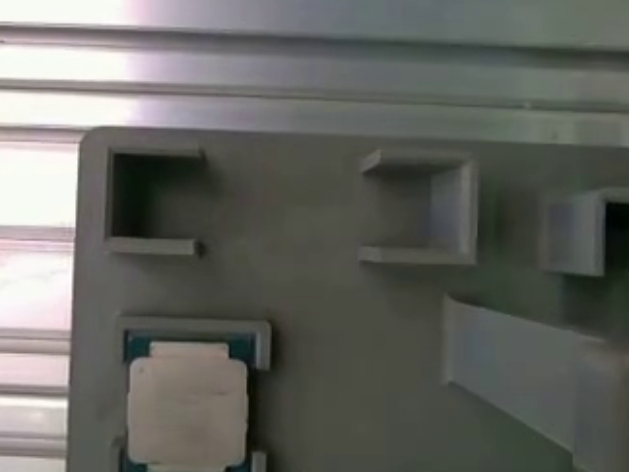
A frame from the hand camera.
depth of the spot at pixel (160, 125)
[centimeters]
approx. 29.7 cm

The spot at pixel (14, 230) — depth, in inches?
approx. 11.5 in

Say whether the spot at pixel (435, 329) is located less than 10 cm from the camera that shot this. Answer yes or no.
no

